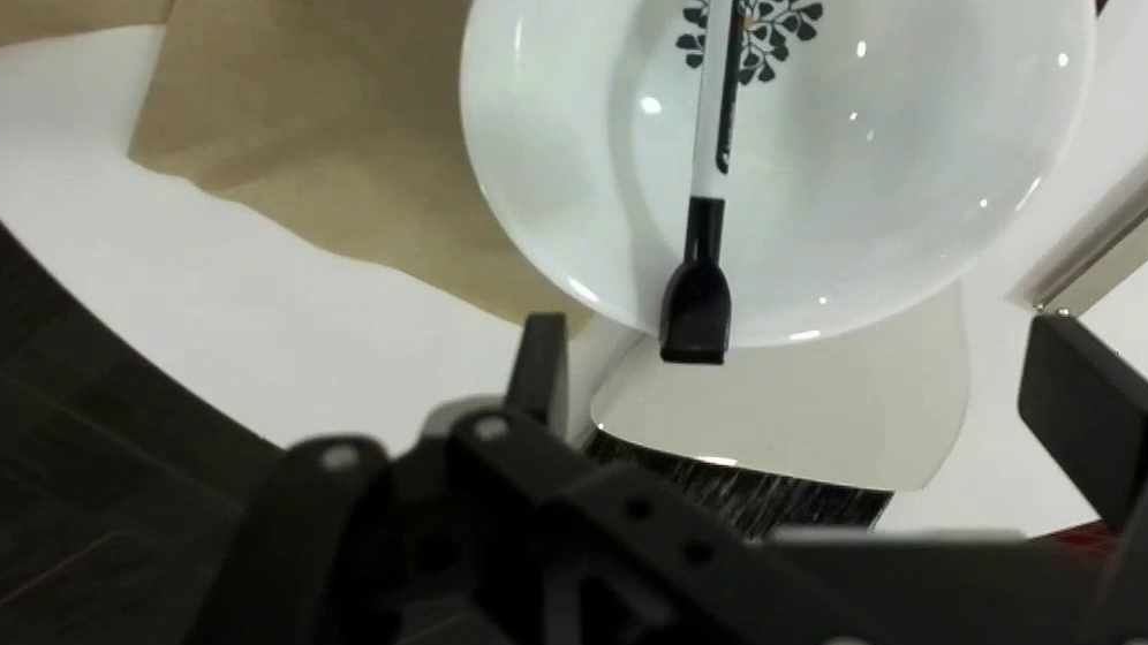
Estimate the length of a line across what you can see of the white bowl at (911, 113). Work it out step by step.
Physical size: about 14.5 cm
Opposite edges: (461, 89), (1085, 89)
Size in the image = 1085 - 461 = 624 px
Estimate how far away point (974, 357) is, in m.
0.347
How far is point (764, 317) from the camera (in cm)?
21.3
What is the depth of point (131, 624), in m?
1.645
